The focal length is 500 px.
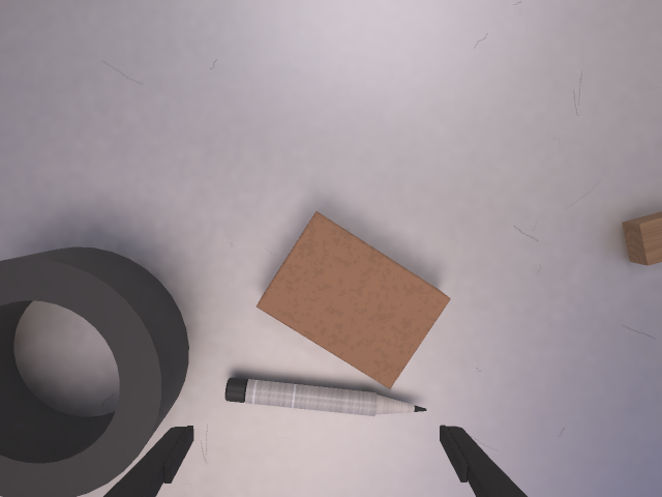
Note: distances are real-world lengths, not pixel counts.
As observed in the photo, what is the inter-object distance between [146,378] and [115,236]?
0.08m

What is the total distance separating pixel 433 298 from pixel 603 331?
0.11 m

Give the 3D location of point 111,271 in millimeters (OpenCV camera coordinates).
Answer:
(-104, 11, 235)

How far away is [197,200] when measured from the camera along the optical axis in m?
0.26

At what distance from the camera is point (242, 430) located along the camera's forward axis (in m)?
0.28

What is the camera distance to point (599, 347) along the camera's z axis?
0.914 feet

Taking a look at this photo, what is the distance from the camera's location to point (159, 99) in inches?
10.17

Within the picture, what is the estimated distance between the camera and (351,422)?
280 mm

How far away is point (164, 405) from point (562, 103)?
254 millimetres

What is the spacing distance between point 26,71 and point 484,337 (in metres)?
0.28

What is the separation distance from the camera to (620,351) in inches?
10.99

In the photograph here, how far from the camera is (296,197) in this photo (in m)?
0.27

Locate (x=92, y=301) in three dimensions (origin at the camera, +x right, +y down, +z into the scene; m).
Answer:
(-0.106, 0.024, 0.220)

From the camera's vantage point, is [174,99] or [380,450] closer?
[174,99]

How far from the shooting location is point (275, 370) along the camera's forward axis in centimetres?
27.5

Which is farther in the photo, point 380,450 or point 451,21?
point 380,450
